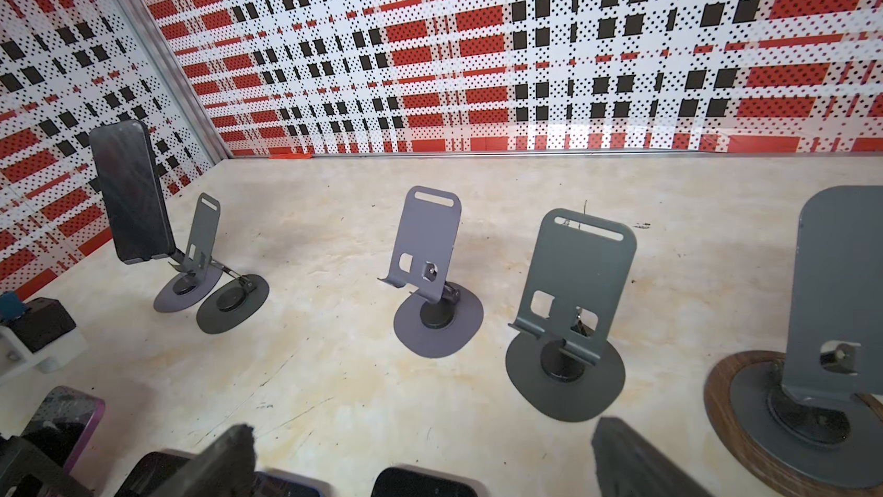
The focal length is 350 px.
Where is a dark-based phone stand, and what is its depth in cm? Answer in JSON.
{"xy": [437, 319], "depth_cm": 33.0}
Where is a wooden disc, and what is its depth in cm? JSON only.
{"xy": [750, 454], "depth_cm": 20.7}
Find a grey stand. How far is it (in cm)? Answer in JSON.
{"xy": [566, 391], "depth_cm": 26.1}
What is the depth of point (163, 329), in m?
0.41
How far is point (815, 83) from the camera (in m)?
0.40
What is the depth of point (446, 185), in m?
0.51
